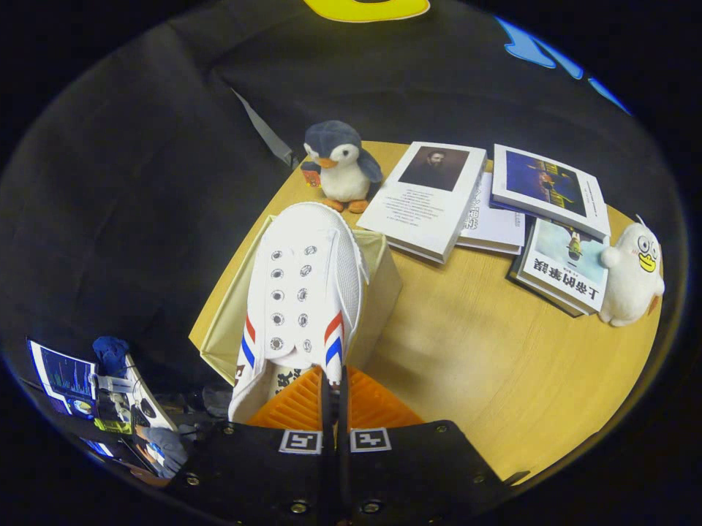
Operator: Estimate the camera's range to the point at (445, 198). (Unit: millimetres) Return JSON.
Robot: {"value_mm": 369}
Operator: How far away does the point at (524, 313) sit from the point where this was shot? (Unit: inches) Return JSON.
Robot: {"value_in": 12.6}
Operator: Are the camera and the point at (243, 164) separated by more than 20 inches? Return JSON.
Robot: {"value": true}
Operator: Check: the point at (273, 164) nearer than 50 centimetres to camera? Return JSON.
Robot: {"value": false}
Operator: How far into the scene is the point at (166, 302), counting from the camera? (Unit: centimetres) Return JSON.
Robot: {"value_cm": 79.9}
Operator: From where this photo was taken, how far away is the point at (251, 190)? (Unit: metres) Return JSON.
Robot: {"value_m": 0.977}
